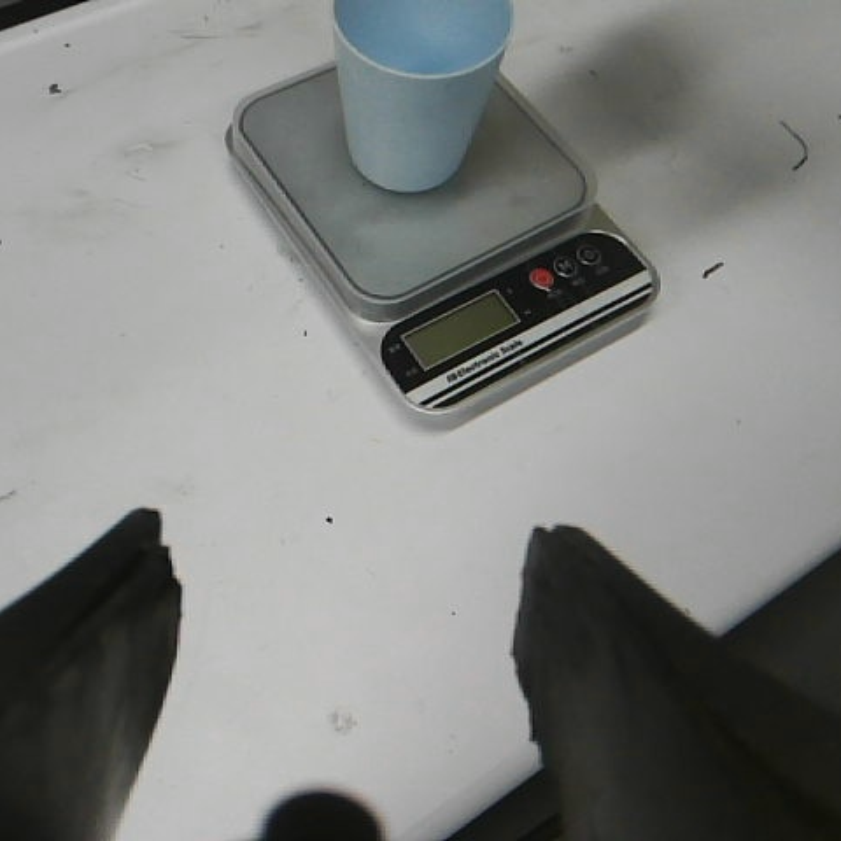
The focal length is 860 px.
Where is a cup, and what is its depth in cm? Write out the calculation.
Location: (395, 104)
Edges: (340, 96), (489, 96)
Apparent span = 489 - 340 = 149 px
Physical span: about 6.5 cm
Distance = focal length * physical span / apparent span = 860 * 6.5 / 149 = 37.5 cm
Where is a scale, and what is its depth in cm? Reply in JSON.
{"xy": [477, 284], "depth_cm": 41.0}
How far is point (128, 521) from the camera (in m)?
0.110
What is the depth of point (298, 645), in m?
0.347
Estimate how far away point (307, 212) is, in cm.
40.9
